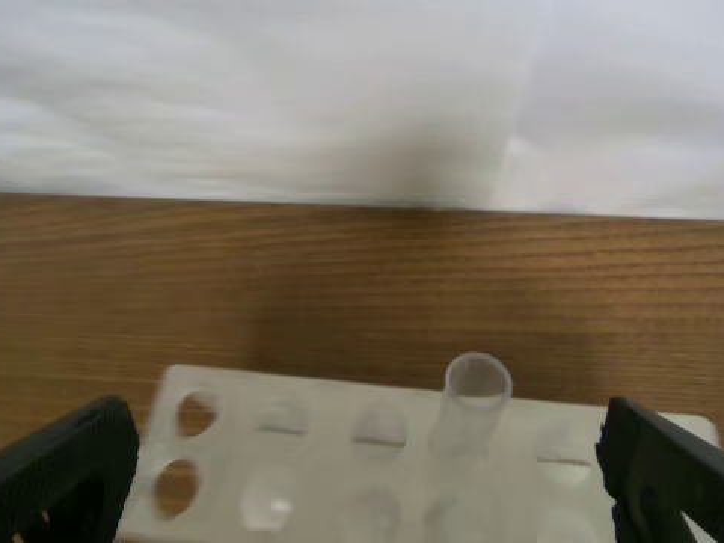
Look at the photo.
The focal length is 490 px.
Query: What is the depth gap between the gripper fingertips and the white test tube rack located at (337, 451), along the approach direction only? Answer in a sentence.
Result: The approach-axis offset between the TCP and the white test tube rack located at (337, 451) is 3.1 cm.
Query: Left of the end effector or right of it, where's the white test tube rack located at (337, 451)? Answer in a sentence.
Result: With the gripper as reference, the white test tube rack located at (337, 451) sits to the left.
